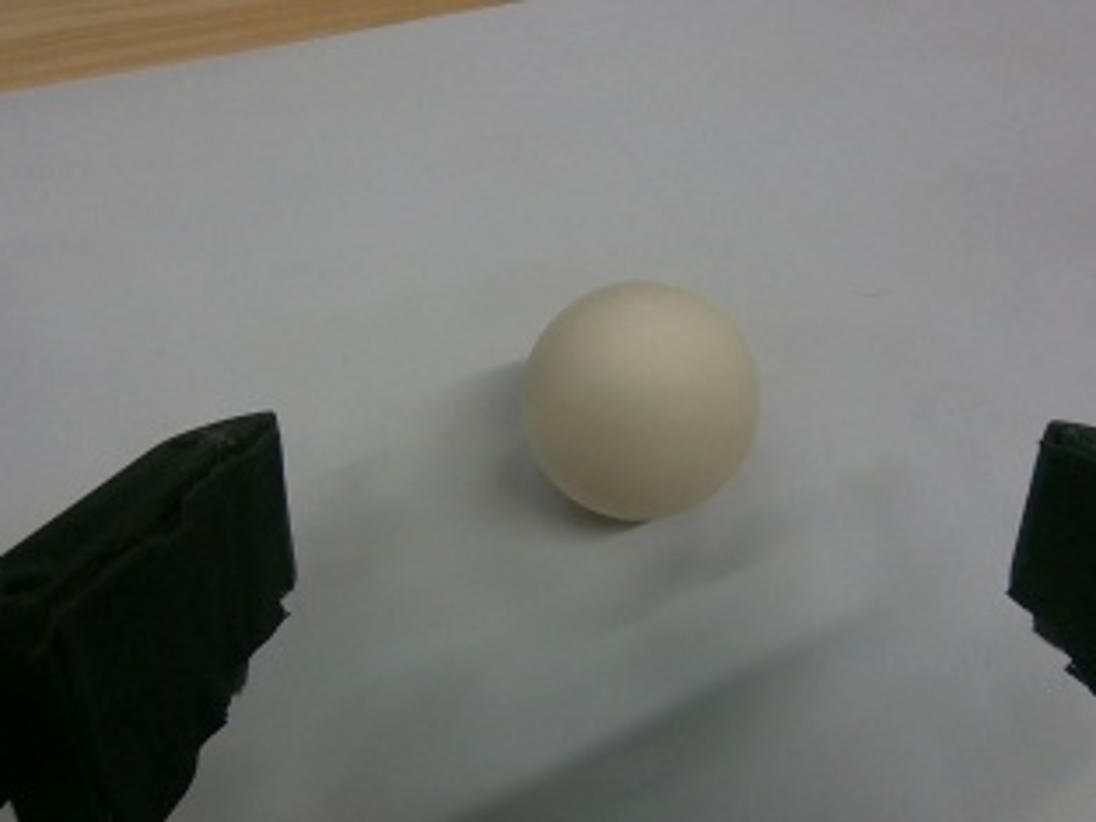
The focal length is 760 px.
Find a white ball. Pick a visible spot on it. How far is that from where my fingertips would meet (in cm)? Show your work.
Where the fingertips would meet: at (646, 470), depth ≈ 11.4 cm
White ball: at (639, 376), depth ≈ 11.4 cm
Ahead = object depth - fingertip depth = 11.4 - 11.4 = 0.0 cm
Right of the fingertips ≈ -0.1 cm
Down from the fingertips ≈ -1.4 cm
Straight-line distance = sqrt(ahead^2 + right^2 + down^2) = sqrt(0.0^2 + (-0.1)^2 + (-1.4)^2) = 1.4 cm
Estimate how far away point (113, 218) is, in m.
0.17
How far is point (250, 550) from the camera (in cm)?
8.1
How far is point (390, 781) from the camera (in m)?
0.11
